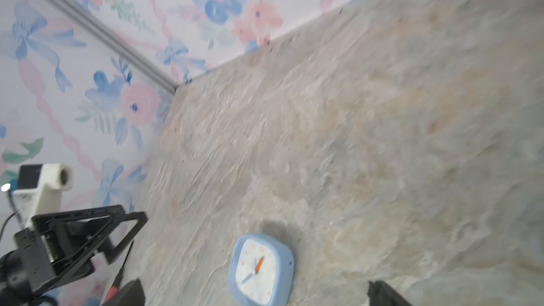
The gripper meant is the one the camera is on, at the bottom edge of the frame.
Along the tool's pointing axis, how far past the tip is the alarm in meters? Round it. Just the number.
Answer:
0.18
